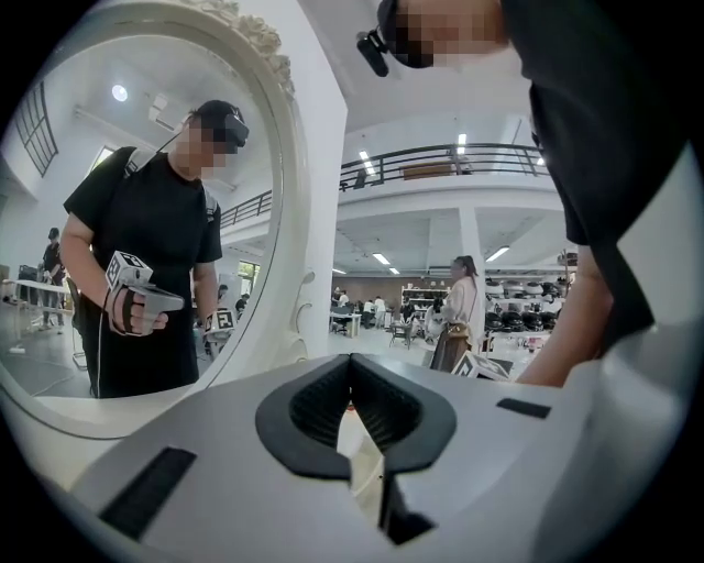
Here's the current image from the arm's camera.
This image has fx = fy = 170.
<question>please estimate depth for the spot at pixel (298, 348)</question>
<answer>Close to 287 mm.</answer>
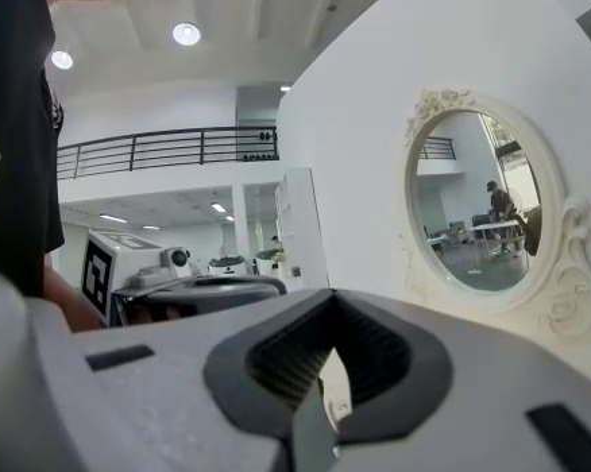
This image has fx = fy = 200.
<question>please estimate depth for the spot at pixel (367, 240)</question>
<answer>Close to 1069 mm.</answer>
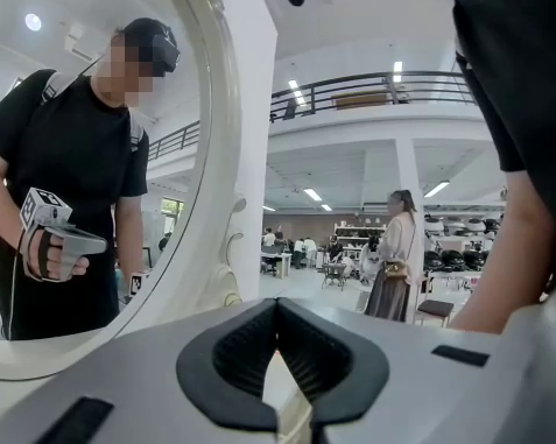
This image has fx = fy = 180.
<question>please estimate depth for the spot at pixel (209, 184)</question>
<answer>Close to 251 mm.</answer>
